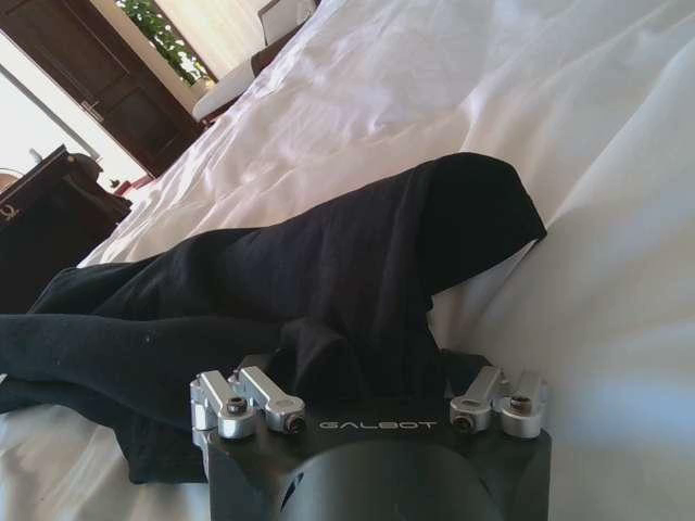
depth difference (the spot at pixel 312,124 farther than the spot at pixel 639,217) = 32.6 centimetres.
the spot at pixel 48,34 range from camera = 406.1 centimetres.
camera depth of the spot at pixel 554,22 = 31.9 centimetres.
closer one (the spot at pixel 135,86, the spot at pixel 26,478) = The spot at pixel 26,478.
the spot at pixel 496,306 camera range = 17.5 centimetres.
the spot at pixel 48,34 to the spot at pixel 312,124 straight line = 498.7 centimetres.
